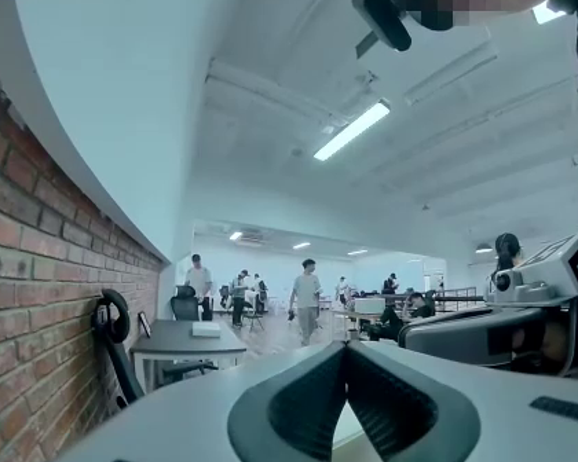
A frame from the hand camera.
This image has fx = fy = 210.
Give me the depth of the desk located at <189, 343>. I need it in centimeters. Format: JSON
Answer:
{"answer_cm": 148.2}
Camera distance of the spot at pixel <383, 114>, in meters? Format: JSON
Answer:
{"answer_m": 1.778}
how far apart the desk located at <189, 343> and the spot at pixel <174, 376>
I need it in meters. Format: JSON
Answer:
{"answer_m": 0.442}
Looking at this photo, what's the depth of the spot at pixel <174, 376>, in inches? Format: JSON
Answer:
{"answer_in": 41.3}
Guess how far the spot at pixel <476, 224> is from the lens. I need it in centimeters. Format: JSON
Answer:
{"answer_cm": 415.2}
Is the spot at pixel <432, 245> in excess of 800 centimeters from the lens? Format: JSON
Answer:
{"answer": false}
